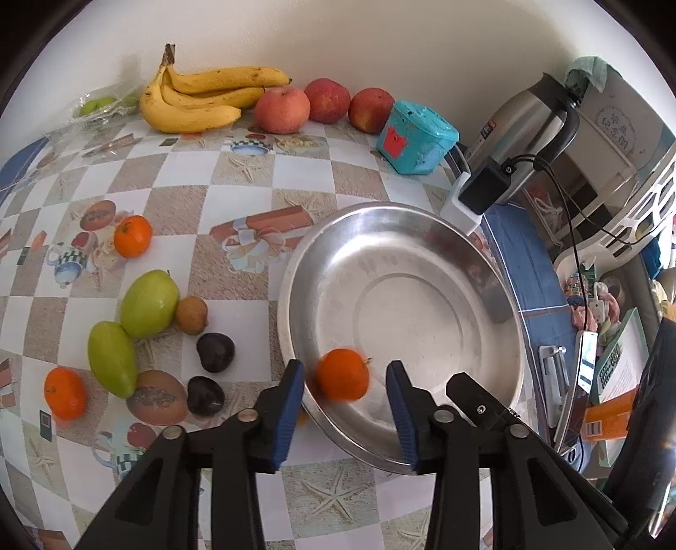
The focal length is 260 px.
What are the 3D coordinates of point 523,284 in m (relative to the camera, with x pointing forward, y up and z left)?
(0.305, 0.019, -0.258)

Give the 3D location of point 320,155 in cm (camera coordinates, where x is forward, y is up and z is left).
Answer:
(28.0, 17.3, 2.7)

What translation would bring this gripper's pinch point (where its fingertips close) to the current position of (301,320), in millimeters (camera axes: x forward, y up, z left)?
(45, 20, 28)

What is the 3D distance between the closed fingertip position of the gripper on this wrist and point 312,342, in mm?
55

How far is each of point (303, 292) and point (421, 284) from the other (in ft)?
0.395

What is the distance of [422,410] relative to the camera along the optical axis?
83 millimetres

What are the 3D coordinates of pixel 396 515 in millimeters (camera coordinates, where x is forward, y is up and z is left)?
(145, -167, -41)

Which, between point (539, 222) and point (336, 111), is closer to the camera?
point (336, 111)

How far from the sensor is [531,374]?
0.797ft

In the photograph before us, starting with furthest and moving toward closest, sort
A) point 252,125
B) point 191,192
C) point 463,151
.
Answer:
point 463,151 > point 252,125 > point 191,192

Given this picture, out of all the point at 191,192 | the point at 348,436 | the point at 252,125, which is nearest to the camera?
the point at 348,436

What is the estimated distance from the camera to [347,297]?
0.692ft

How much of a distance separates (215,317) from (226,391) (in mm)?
54

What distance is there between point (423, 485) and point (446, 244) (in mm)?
228

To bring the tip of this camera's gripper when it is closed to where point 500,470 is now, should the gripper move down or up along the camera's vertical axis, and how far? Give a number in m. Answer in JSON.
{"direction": "down", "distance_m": 0.020}

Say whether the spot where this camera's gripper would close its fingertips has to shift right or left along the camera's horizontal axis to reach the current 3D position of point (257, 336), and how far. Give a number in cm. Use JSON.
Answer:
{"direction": "left", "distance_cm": 6.1}

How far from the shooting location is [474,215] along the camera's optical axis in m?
0.281

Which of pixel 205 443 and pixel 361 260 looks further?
pixel 361 260

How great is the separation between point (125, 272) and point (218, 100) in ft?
0.843

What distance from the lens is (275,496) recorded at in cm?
13.3

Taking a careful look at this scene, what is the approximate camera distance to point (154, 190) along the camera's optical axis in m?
0.195

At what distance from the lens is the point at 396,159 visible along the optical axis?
300 millimetres

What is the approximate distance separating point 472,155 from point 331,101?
254 millimetres

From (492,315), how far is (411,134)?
22.8 cm

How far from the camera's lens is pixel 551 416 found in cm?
22.3

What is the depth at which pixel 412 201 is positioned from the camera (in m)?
0.295

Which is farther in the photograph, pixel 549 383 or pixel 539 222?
pixel 539 222
